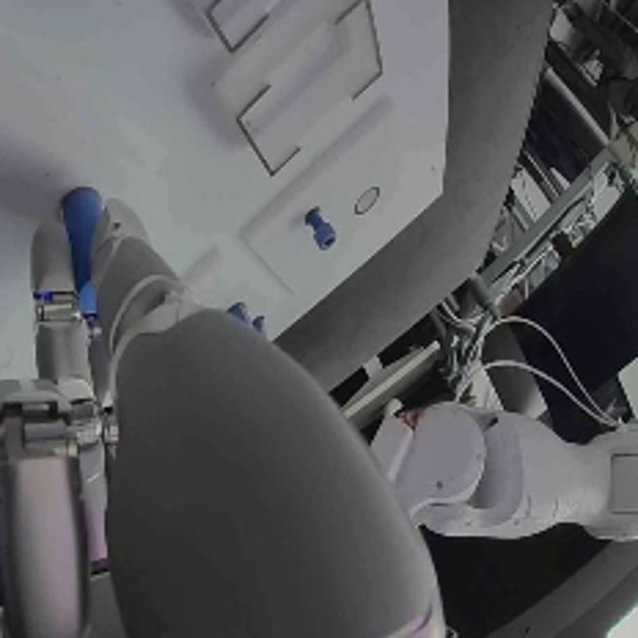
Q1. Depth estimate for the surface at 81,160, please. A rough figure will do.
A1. Roughly 0.12 metres from the viewpoint.

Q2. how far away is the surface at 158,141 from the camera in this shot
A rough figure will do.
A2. I'd say 0.14 metres.

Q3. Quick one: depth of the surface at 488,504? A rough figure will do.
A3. Roughly 0.36 metres.

